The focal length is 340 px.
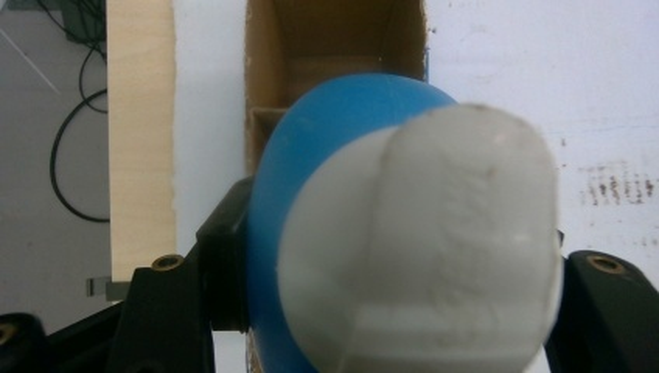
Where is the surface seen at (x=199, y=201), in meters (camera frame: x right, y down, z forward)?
(-0.138, 0.015, 0.356)

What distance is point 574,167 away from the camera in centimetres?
33.9

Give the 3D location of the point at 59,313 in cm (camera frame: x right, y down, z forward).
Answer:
(-86.3, 40.4, 106.9)

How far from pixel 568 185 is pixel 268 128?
1.019 ft

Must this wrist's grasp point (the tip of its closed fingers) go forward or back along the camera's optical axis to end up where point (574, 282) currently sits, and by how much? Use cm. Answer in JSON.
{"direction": "back", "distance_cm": 4.2}

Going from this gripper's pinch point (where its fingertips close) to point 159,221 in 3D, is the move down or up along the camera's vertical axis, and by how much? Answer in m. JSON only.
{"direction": "down", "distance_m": 0.030}

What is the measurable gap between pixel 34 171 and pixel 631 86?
1463 millimetres

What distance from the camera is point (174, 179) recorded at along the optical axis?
361mm

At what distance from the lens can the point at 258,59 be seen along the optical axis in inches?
8.07

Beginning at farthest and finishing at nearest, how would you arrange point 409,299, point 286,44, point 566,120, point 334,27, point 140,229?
point 140,229 > point 566,120 > point 286,44 > point 334,27 > point 409,299

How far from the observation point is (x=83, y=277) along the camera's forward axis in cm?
106.4

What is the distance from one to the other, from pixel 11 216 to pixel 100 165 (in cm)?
33.6

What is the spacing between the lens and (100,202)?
106.4cm

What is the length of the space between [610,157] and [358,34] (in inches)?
11.06

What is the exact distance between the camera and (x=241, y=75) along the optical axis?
1.172 ft

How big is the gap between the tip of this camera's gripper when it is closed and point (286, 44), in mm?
251

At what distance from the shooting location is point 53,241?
3.519 feet

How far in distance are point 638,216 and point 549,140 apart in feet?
0.378

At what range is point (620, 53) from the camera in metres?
0.341

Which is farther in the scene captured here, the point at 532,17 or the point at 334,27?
the point at 532,17

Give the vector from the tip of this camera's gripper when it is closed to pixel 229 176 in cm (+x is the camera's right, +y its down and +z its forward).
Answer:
(-11.5, -1.8, 24.1)

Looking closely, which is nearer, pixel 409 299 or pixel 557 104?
pixel 409 299

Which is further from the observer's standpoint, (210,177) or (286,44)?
(210,177)

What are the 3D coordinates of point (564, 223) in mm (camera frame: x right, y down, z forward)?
(237, 36, 337)

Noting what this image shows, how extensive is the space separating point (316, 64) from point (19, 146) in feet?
4.063

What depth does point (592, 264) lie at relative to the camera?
74 millimetres

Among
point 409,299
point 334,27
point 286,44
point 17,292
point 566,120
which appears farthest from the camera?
point 17,292
